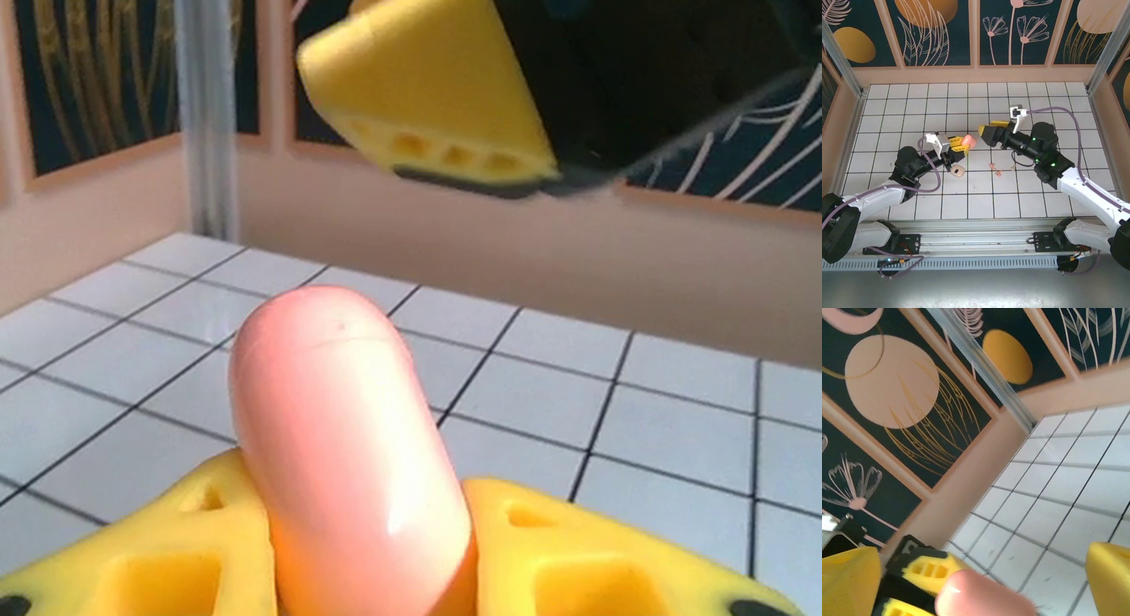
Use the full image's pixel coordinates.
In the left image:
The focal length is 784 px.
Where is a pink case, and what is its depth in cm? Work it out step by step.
Pixel: (352, 474)
Opposite edges: (270, 521), (456, 470)
Apparent size = sqrt((456 - 270)**2 + (521 - 470)**2) = 193 px
Physical size ~ 1.9 cm
Distance from the camera = focal length * physical size / apparent size = 784 * 1.9 / 193 = 7.7 cm
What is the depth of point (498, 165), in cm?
18.7
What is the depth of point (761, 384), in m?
0.60
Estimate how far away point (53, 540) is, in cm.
43.4
